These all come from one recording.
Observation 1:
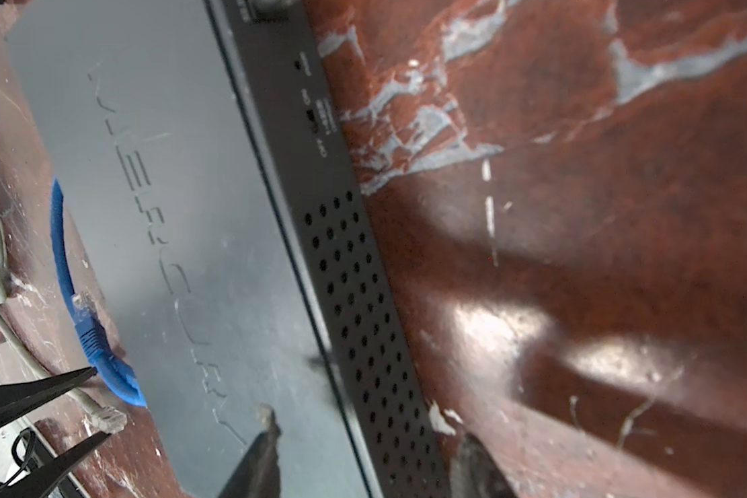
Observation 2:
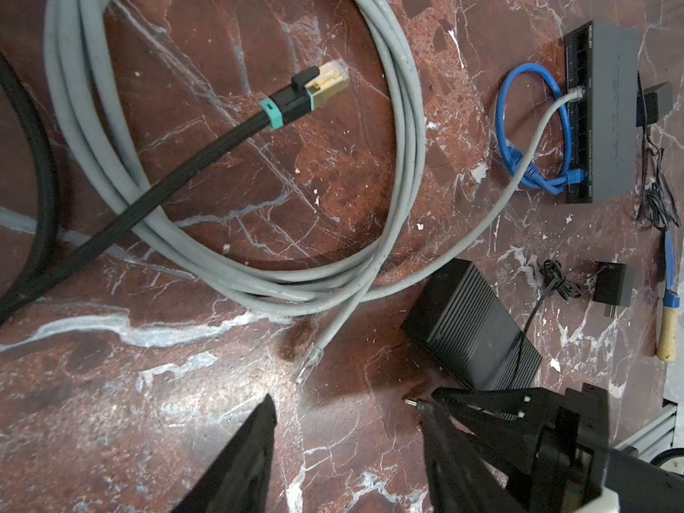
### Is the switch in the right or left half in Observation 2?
right

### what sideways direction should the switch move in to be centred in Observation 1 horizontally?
right

